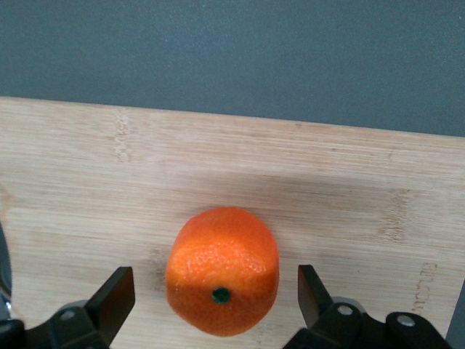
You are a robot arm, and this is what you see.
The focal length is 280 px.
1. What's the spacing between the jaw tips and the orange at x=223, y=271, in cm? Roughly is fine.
3 cm
